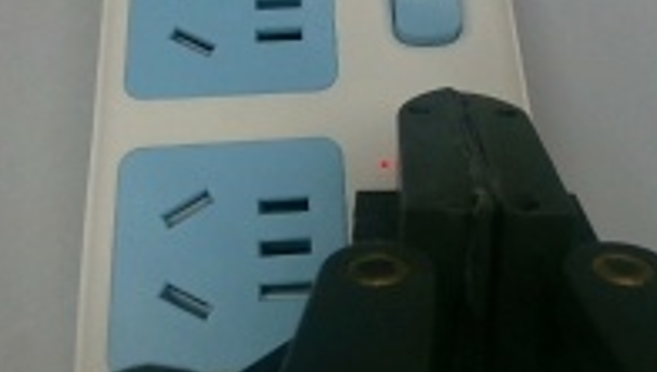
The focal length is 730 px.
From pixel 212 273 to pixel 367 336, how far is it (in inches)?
1.91

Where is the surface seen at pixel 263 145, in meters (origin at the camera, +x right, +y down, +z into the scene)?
(-0.010, -0.006, 0.113)

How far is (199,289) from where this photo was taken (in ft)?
0.35

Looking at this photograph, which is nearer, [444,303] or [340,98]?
[444,303]

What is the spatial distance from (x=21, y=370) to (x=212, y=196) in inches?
2.05

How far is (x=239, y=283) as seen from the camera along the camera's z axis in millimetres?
107

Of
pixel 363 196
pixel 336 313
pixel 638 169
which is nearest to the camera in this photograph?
pixel 336 313

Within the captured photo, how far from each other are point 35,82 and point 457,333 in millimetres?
109

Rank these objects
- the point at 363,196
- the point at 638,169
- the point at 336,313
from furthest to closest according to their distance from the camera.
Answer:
the point at 638,169
the point at 363,196
the point at 336,313

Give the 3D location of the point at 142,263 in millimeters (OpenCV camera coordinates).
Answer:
(-26, 11, 109)

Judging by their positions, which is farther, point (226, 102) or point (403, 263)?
point (226, 102)

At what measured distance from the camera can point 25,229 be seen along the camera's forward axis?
14.2 centimetres

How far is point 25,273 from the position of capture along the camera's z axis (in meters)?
0.14

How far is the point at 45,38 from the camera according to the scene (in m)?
0.15

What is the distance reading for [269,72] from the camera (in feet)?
0.39

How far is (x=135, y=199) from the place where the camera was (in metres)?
0.11

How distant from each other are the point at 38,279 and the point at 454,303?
0.294ft

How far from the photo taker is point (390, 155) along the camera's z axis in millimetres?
112

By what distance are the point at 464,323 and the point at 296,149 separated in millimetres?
45

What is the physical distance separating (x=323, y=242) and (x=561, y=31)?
0.254 feet

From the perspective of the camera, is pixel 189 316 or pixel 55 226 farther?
pixel 55 226

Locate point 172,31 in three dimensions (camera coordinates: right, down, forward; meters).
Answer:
(-0.025, -0.025, 0.120)

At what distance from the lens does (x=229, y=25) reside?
12.0cm
